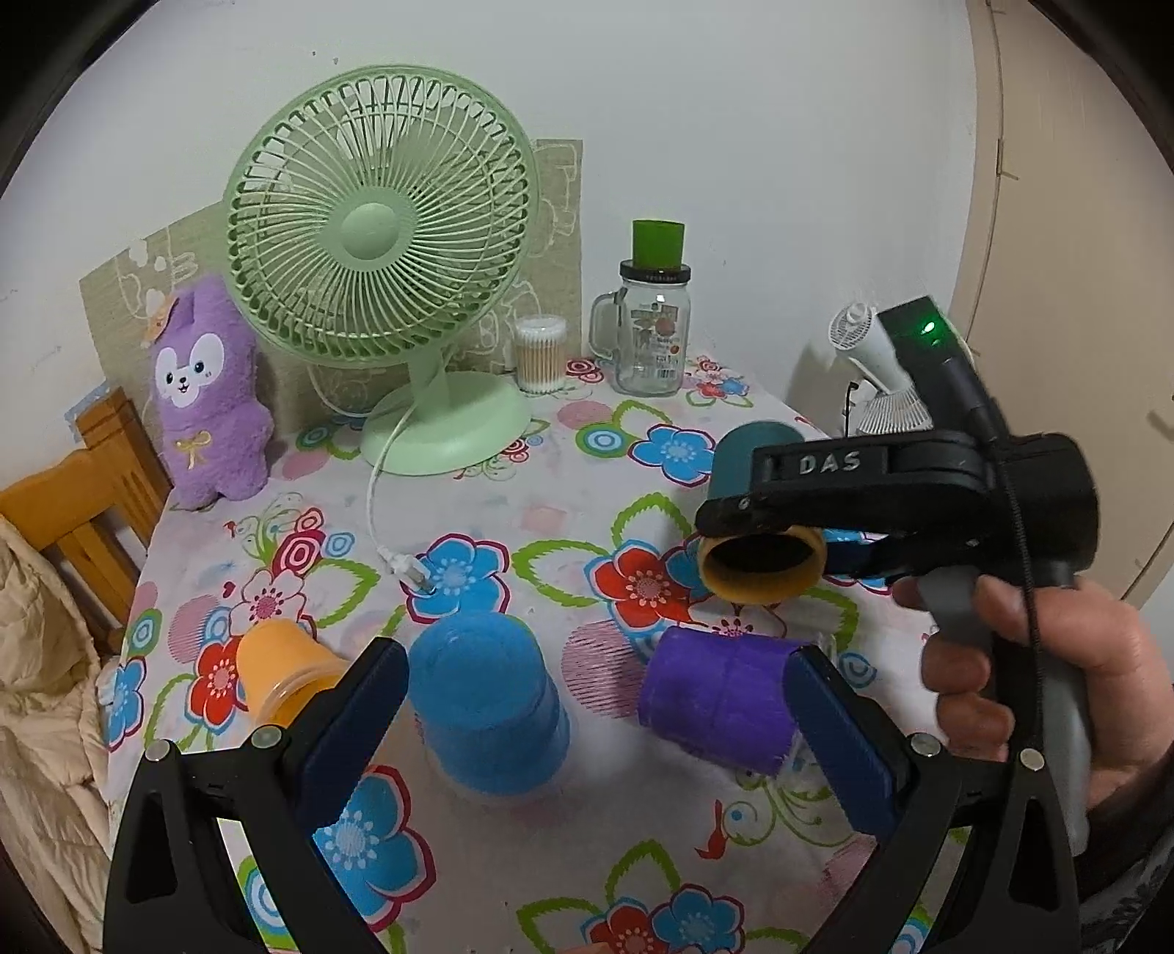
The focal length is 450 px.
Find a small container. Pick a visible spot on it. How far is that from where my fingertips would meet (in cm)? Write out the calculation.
Where the fingertips would meet: pixel (590, 629), depth ≈ 13.1 cm
Small container: pixel (540, 336), depth ≈ 44.2 cm
Forward = object depth − fingertip depth = 44.2 − 13.1 = 31.1 cm
Right of the fingertips ≈ -5.2 cm
Down from the fingertips ≈ -21.6 cm
Distance = √(forward² + right² + down²) = √(31.1² + (-5.2)² + (-21.6)²) = 38.2 cm
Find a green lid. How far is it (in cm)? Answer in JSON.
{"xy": [658, 243], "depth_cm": 37.8}
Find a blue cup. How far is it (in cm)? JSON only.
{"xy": [483, 693], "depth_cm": 14.7}
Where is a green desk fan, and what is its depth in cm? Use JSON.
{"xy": [381, 207], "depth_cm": 19.3}
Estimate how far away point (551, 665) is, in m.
0.242
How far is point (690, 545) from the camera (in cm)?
31.2
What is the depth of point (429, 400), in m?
0.390
